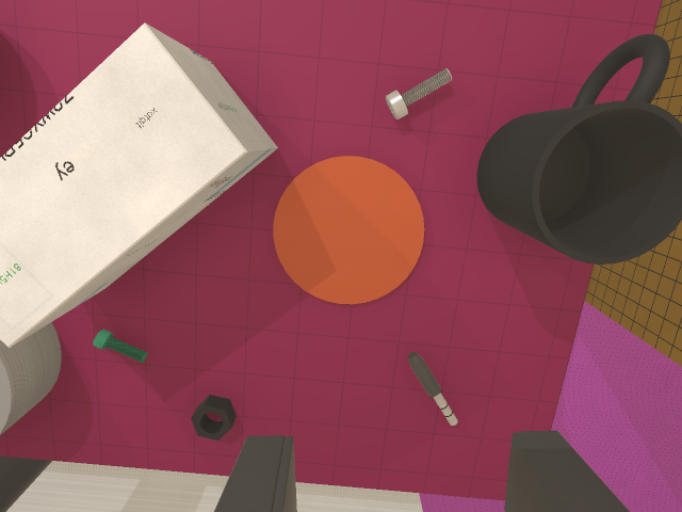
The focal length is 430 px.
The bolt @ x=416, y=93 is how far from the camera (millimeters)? Maybe 249 mm.
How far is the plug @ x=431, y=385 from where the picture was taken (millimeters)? Close to 299 mm.
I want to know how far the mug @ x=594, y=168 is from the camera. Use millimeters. 262 mm from the camera.
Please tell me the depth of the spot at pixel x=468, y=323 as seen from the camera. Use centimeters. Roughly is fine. The camera is 30 cm from the spot at pixel x=468, y=323.
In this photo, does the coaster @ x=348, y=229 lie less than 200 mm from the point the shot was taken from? no
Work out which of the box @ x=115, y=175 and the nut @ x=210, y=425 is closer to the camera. The box is in front.
